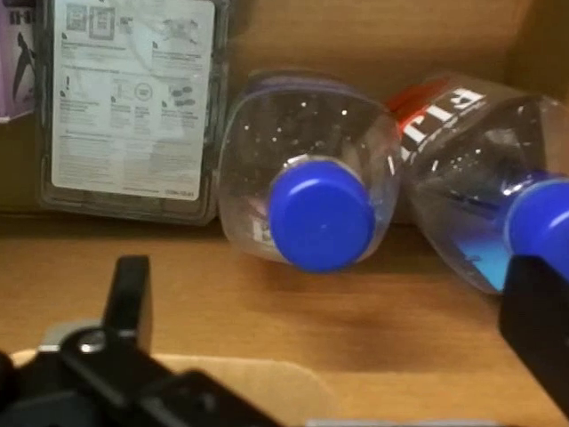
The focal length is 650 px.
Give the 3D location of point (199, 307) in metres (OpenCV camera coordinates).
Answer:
(-0.035, 0.039, 0.267)

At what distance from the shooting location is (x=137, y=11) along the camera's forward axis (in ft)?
1.036

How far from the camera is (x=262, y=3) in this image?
0.338m

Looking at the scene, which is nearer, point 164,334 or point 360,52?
point 164,334

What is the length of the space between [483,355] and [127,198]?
7.66 inches

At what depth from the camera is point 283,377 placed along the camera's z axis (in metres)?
0.181

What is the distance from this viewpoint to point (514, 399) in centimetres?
21.5

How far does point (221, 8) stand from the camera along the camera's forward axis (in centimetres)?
32.0

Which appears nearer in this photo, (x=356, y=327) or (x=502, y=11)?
(x=356, y=327)

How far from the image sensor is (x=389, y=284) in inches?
11.74

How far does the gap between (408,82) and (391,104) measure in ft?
0.107

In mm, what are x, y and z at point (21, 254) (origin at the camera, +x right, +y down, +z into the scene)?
(-131, 21, 312)

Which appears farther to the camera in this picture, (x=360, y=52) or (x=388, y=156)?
(x=360, y=52)

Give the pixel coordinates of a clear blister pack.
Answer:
(134, 94)

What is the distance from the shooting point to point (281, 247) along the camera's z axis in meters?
0.185

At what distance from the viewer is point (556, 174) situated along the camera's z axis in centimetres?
21.9

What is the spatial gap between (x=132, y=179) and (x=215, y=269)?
75mm

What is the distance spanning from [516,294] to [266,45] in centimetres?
22.1
